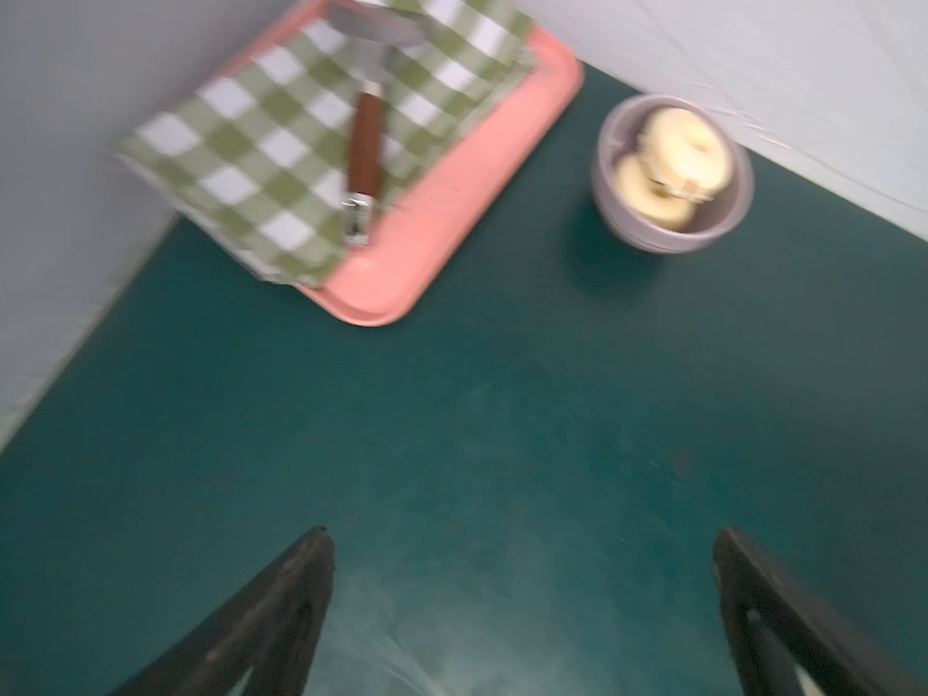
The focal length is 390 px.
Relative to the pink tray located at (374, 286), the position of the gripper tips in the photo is lower.
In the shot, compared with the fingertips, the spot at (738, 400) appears higher.
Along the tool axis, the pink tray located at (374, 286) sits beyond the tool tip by 20.8cm.
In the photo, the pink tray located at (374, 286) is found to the left of the gripper.
